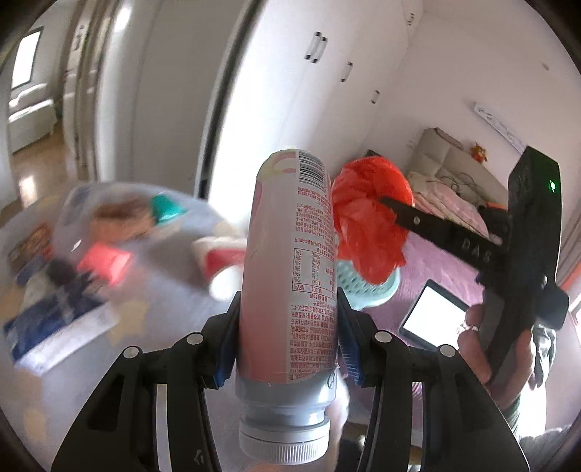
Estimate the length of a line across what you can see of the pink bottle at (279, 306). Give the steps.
Actual size ≈ 4.2 cm
Endpoints: (240, 306), (336, 307)
Size in the image = √((336 − 240)² + (307 − 306)²) = 96 px
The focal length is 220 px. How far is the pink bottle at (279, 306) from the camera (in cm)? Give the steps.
Distance = focal length × actual size / size in the image = 220 × 4.2 / 96 = 9.6 cm
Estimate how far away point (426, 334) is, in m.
0.50
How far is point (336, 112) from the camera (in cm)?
114.2
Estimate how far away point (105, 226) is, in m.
0.19
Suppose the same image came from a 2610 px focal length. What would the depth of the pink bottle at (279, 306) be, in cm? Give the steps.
Distance = focal length × actual size / size in the image = 2610 × 4.2 / 96 = 114.2 cm
